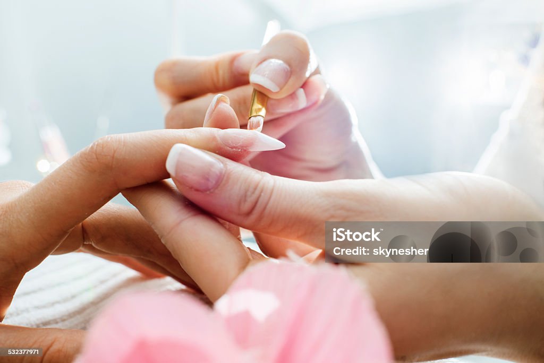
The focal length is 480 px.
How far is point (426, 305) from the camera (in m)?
0.11
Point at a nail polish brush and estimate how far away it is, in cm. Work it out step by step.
Pixel: (258, 95)
Endpoints: (254, 129), (272, 20)
Apparent size = √((272 - 254)² + (129 - 20)²) = 110 px
True size ≈ 4.2 cm
Depth = focal length × true size / apparent size = 480 × 4.2 / 110 = 18.3 cm
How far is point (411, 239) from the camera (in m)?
0.12
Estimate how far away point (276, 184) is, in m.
0.12
